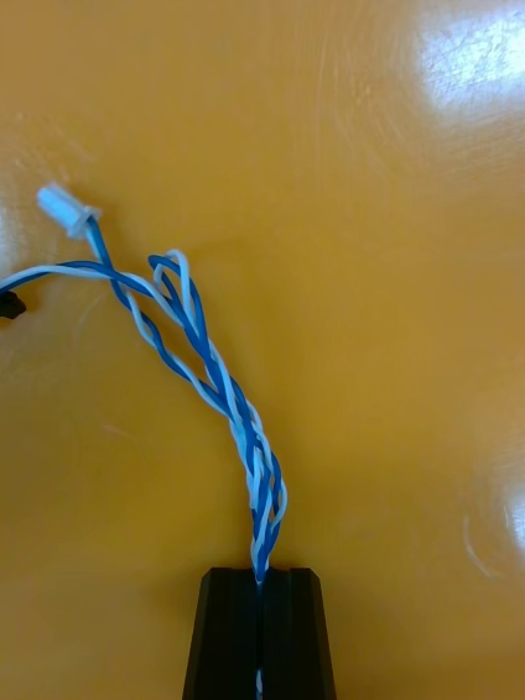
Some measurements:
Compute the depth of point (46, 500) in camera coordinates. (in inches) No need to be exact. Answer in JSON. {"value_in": 4}
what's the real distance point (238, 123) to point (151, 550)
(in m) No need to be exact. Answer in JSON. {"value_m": 0.08}
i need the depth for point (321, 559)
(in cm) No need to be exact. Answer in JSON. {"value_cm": 10}
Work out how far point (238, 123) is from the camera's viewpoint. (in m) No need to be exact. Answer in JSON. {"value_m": 0.08}
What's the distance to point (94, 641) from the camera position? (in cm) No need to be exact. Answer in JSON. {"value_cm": 11}
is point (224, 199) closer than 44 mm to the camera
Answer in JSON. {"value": false}
